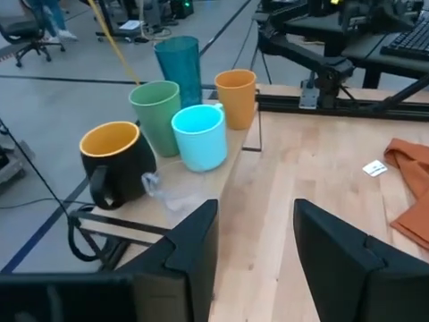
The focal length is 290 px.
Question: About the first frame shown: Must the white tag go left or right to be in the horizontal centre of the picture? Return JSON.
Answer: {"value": "left"}

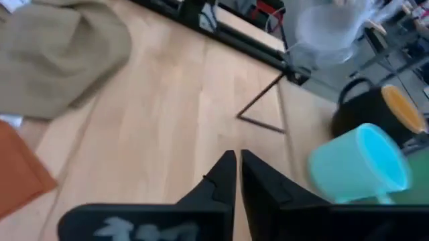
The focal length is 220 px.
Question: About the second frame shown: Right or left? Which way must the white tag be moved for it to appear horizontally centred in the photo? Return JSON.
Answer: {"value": "right"}

